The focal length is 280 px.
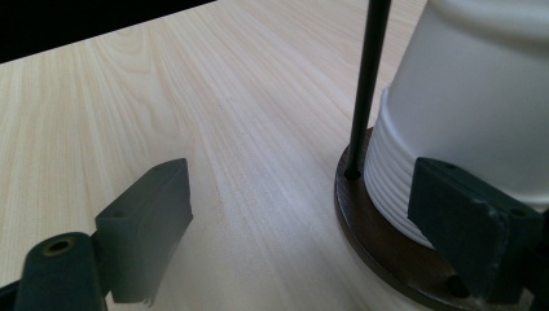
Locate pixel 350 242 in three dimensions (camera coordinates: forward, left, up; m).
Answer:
(0.133, -0.037, -0.041)

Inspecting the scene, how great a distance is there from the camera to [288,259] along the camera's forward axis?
0.436 ft

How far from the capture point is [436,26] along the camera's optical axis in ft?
0.280

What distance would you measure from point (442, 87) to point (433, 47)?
0.042 ft

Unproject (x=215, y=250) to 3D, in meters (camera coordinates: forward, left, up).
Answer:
(0.138, 0.028, -0.047)

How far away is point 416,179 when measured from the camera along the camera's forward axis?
87 millimetres

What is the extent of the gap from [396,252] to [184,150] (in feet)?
0.445

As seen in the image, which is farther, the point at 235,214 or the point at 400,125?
the point at 235,214

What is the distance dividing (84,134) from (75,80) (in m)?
0.079

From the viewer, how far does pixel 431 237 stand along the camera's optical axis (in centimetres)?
8.3

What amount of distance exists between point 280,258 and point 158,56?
0.225m

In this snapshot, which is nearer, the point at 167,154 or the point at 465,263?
the point at 465,263

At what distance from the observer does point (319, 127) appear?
0.188 metres

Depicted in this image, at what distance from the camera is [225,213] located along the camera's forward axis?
0.152 meters

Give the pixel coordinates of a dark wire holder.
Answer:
(382,259)

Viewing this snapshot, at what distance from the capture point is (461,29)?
7.8 cm

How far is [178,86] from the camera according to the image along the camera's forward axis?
23.2 centimetres

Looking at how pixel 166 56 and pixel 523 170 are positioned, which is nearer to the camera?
pixel 523 170
